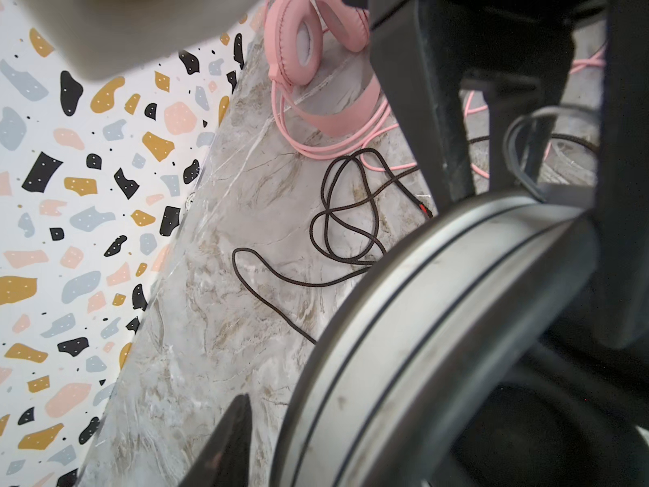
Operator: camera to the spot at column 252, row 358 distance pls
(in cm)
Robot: Somewhere near 36.4 centimeters.
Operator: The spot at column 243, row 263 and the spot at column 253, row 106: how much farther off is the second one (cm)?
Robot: The spot at column 253, row 106 is 8.4 centimeters farther back.
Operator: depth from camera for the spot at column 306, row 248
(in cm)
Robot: Around 37.6 centimeters.
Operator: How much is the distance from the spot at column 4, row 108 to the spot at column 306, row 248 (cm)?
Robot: It comes to 40.3 centimeters.
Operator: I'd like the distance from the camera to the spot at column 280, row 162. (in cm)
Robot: It's about 43.4 centimeters away.
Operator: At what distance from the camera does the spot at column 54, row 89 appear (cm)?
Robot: 34.2 centimeters or so.
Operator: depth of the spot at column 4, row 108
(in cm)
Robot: It's 30.7 centimeters away.
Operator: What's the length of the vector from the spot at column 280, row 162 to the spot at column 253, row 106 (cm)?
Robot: My estimate is 14.4 centimeters.
